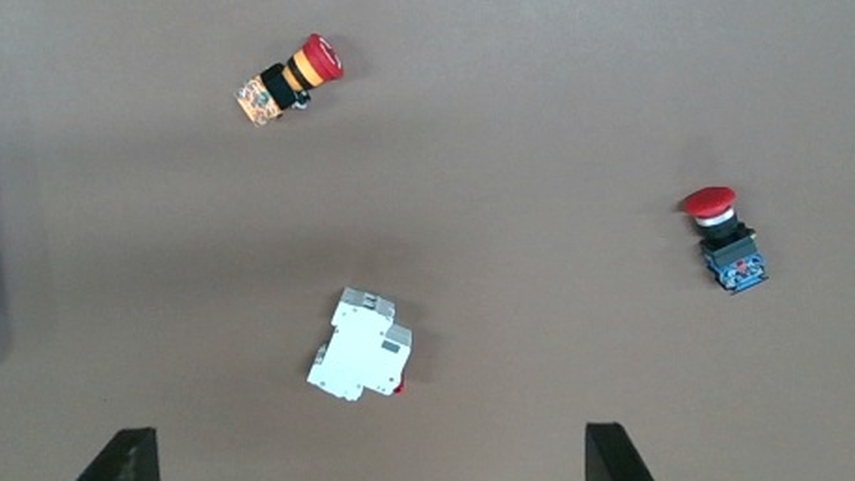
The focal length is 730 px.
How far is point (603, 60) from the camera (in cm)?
55.5
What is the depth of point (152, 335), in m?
0.605
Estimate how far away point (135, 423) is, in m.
0.619
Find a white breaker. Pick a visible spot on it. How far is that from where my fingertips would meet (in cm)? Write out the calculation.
Where the fingertips would meet: at (371, 438), depth: about 16.4 cm
White breaker: at (367, 350), depth: about 56.6 cm
Forward = object depth - fingertip depth = 56.6 - 16.4 = 40.2 cm
Right of the fingertips: about -3.0 cm
Down from the fingertips: about 7.7 cm
Distance = sqrt(forward^2 + right^2 + down^2) = sqrt(40.2^2 + (-3.0)^2 + 7.7^2) = 41.0 cm
